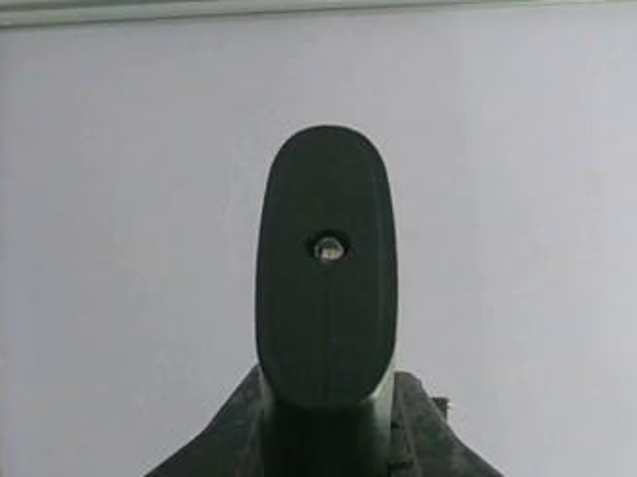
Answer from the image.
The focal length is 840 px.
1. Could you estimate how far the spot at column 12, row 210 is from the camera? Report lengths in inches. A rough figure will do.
34 in
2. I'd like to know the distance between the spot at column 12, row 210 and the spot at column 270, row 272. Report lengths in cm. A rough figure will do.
84 cm
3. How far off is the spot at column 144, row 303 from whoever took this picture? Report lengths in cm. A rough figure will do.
86 cm
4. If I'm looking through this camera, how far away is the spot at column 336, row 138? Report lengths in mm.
94 mm
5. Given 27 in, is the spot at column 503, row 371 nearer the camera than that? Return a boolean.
False
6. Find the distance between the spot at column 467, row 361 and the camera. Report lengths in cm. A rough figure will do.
86 cm
